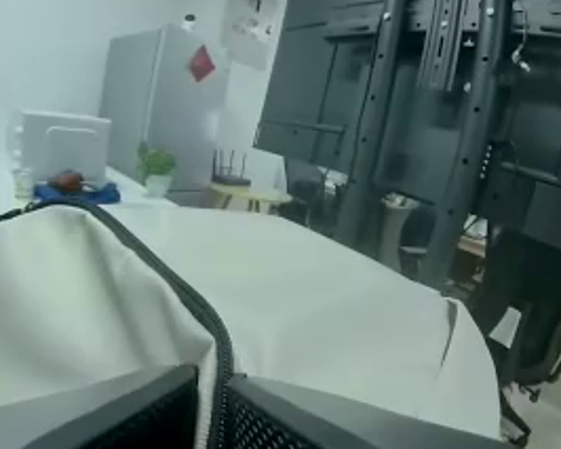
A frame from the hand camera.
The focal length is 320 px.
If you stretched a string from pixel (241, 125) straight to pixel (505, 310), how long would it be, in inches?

80.9

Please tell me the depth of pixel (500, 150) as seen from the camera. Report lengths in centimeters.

59.5

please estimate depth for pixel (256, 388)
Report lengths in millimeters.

96

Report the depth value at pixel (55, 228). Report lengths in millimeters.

164

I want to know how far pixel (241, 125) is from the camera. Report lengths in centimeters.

241.9

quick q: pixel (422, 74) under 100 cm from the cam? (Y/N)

Y.

